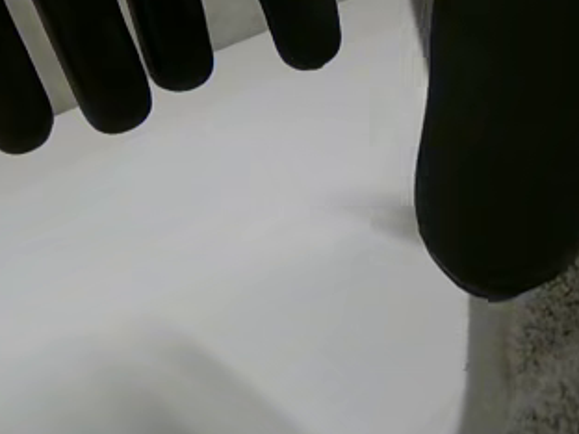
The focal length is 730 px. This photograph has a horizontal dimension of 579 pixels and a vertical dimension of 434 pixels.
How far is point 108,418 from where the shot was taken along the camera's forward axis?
26.4 centimetres

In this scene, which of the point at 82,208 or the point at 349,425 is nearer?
the point at 349,425

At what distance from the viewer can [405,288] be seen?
0.298 meters

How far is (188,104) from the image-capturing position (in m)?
0.610

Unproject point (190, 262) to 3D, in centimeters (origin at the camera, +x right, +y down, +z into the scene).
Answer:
(-4.9, 2.2, 35.7)

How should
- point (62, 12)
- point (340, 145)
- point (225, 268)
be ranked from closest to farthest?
1. point (62, 12)
2. point (225, 268)
3. point (340, 145)

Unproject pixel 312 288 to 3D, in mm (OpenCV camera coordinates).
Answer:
(10, 30, 313)

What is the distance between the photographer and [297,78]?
604 millimetres

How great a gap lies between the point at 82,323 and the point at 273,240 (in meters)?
0.099

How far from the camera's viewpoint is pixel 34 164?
22.03 inches

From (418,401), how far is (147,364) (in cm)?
10.9

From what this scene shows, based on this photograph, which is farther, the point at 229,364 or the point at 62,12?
the point at 229,364

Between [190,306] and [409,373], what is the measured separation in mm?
109

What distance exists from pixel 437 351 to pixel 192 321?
0.105 metres

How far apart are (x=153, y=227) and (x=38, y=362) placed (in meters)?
0.117

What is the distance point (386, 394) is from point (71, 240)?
0.234 m

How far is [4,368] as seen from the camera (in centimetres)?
30.8

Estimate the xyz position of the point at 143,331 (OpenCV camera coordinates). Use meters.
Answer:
(-0.062, 0.049, 0.311)

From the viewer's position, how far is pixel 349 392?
249mm

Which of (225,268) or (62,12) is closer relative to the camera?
(62,12)

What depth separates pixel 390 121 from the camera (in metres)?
0.473

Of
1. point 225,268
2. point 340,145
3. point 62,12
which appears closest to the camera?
point 62,12

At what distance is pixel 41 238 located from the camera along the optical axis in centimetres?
42.5
